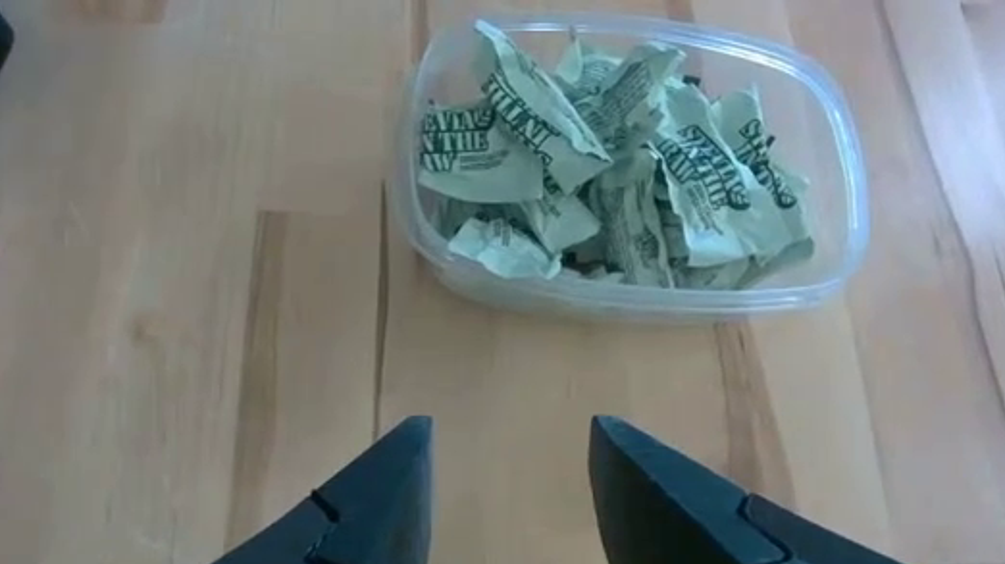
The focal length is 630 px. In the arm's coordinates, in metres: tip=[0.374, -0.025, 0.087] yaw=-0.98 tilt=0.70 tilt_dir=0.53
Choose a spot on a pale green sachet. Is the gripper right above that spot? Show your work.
Pale green sachet: pixel (543, 124)
Where the gripper would land: (483, 502)
Gap right in the image ≈ 0.014 m
Gap up in the image ≈ 0.105 m
Image right, in the arm's axes = (cos(yaw), sin(yaw)) = (cos(-0.98), sin(-0.98)) = (0.557, -0.830)
Image up, in the arm's axes = (-sin(yaw), cos(yaw)) = (0.830, 0.557)
Move = gap right * image right + gap up * image up = 0.014 * (0.557, -0.830) + 0.105 * (0.830, 0.557) = (0.095, 0.047) m
Target = tip + move = (0.374, -0.025) + (0.095, 0.047) = (0.469, 0.022) m
Length of the move = sqrt(0.095^2 + 0.047^2) = 0.106 m
Lined up (within 0.02 m)? 0.106 >= 0.02, so no
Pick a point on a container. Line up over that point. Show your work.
Container: pixel (736, 60)
Where the gripper would land: (483, 502)
Gap right in the image ≈ 0.083 m
Gap up in the image ≈ 0.142 m
Image right, in the arm's axes = (cos(yaw), sin(yaw)) = (cos(-0.98), sin(-0.98)) = (0.557, -0.830)
Image up, in the arm's axes = (-sin(yaw), cos(yaw)) = (0.830, 0.557)
Move = gap right * image right + gap up * image up = 0.083 * (0.557, -0.830) + 0.142 * (0.830, 0.557) = (0.164, 0.010) m
Target = tip + move = (0.374, -0.025) + (0.164, 0.010) = (0.538, -0.015) m
Length of the move = sqrt(0.164^2 + 0.010^2) = 0.164 m
Lined up already (within 0.02 m)? 0.164 >= 0.02, so no
